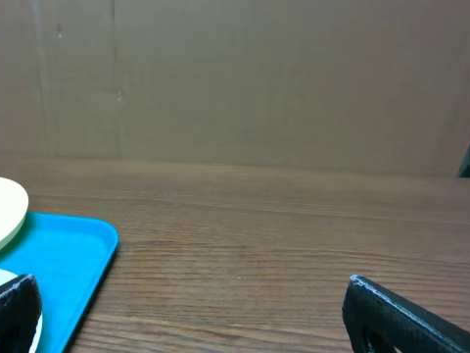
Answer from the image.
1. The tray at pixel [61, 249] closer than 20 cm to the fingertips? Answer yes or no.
no
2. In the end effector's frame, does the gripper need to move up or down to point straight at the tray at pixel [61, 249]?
down
